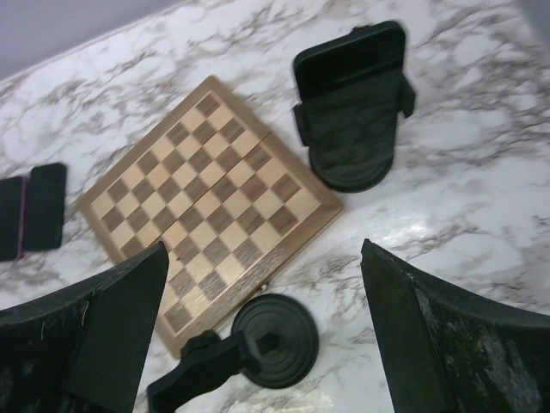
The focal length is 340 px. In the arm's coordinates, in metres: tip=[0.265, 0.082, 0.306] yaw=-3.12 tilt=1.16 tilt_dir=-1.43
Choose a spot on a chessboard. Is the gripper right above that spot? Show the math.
Chessboard: pixel (210, 185)
Going straight down, the gripper lands at: (332, 285)
Error right in the image ≈ -0.155 m
Error up in the image ≈ 0.134 m
Image right, in the arm's axes = (cos(yaw), sin(yaw)) = (cos(-3.12), sin(-3.12)) = (-1.000, -0.022)
Image up, in the arm's axes = (-sin(yaw), cos(yaw)) = (0.022, -1.000)
Move = error right × image right + error up × image up = -0.155 × (-1.000, -0.022) + 0.134 × (0.022, -1.000) = (0.158, -0.131) m
New position = tip + move = (0.265, 0.082) + (0.158, -0.131) = (0.423, -0.049) m
Length of the move = √(0.158² + (-0.131)²) = 0.205 m
Lined up (within 0.02 m)? 0.205 ≥ 0.02, so no
